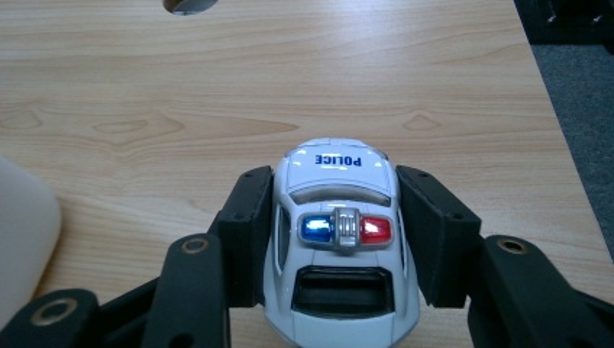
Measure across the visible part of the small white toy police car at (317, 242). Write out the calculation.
Physical size ≈ 3.5 cm
Edge pixels: (270, 242), (406, 242)
Apparent size = 406 - 270 = 136 px
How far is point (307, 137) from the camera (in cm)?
18.7
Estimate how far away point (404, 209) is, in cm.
9.0
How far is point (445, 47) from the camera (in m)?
0.21
